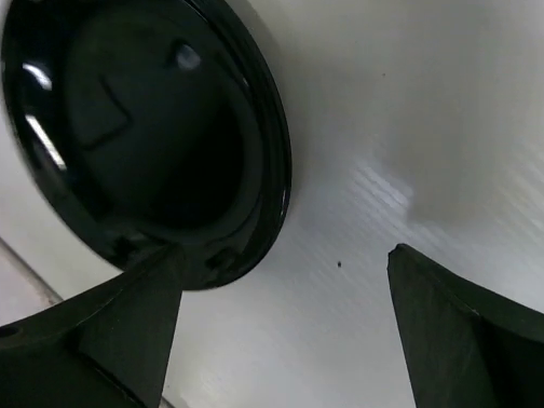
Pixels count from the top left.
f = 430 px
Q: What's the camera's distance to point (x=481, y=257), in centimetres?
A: 15.1
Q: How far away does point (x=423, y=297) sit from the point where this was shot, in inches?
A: 4.3
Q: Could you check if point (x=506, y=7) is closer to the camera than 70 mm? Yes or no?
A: no
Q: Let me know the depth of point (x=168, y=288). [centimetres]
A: 13.0
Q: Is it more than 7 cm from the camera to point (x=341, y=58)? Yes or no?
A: yes
